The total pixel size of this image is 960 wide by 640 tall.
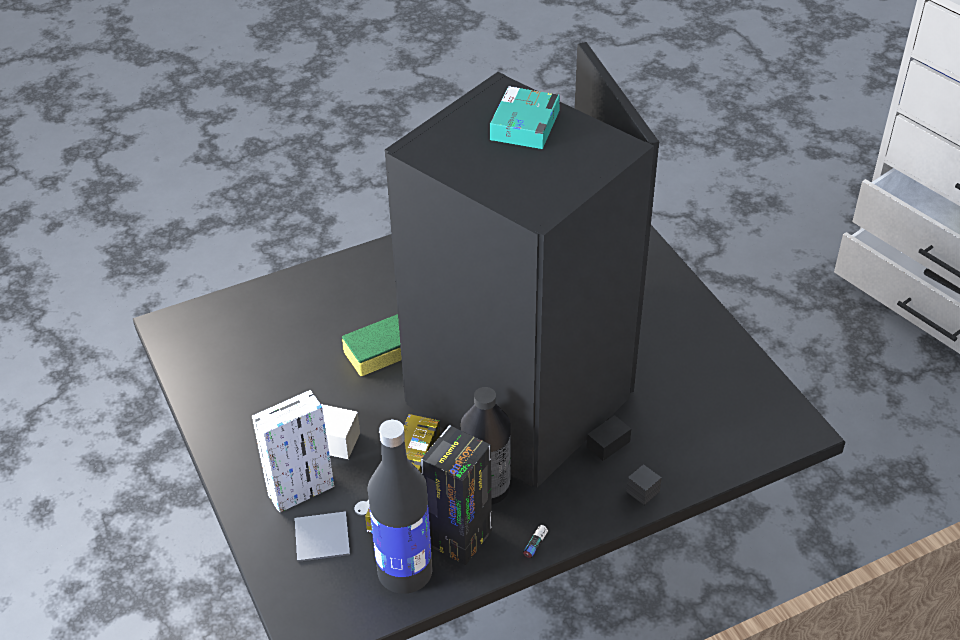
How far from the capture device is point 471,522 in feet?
5.878

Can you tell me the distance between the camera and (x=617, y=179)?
1671 millimetres

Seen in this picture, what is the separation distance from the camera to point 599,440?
1.954 metres

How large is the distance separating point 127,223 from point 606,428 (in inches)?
72.10

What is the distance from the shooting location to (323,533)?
1.874 meters

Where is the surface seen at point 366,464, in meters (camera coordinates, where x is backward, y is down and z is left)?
(-1.967, 0.215, 0.169)

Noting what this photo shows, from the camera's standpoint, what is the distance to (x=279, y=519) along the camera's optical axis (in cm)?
189.8

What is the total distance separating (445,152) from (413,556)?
53.2cm

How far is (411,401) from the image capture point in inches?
80.07

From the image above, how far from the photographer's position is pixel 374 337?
210.3 centimetres

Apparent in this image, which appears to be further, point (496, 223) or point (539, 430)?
point (539, 430)

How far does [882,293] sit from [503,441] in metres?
1.578

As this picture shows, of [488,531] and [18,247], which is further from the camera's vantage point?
[18,247]

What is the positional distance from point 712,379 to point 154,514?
1.263 m

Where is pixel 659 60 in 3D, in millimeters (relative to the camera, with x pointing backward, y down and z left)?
(-3870, -758, -524)

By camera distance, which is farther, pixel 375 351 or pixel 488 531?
pixel 375 351

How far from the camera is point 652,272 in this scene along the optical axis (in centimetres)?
225.4
